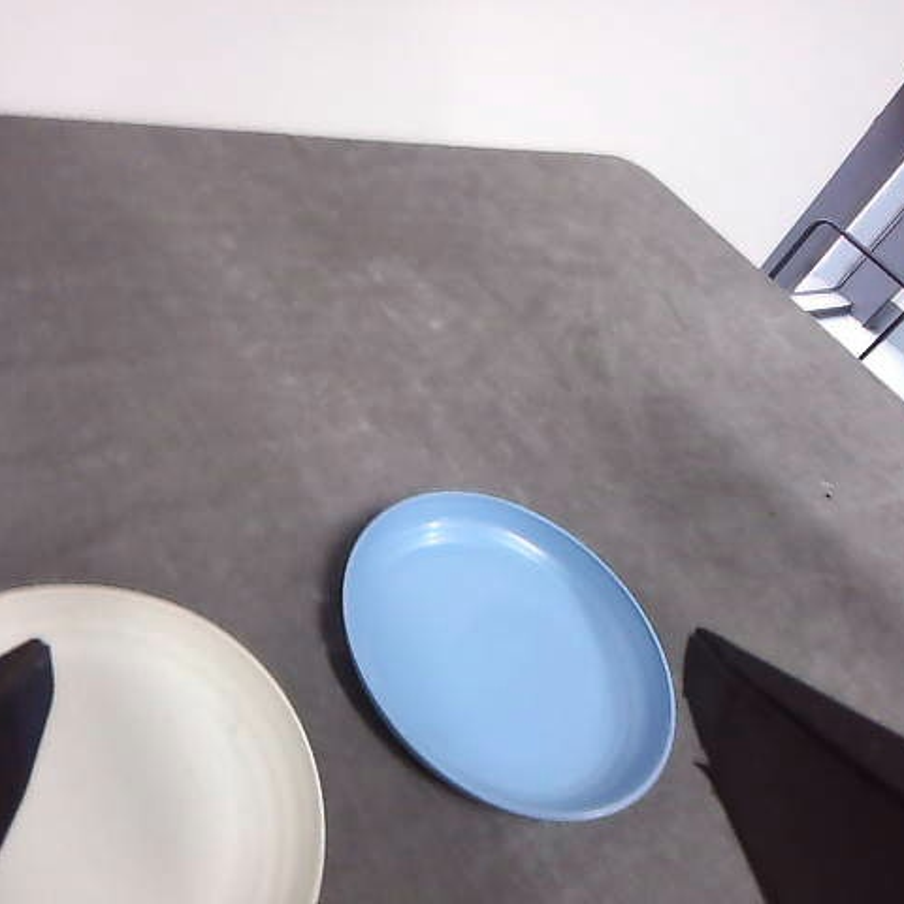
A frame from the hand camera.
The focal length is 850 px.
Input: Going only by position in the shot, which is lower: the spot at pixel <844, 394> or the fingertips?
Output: The fingertips are lower in the shot.
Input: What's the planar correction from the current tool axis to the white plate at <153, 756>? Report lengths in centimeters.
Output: Shift 9.7 cm to the left and 18.7 cm down.
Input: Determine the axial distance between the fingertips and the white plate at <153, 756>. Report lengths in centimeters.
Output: 20.2 cm from the fingertips.
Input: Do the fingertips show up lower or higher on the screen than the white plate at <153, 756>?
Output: In the picture, the fingertips appear higher than the white plate at <153, 756>.
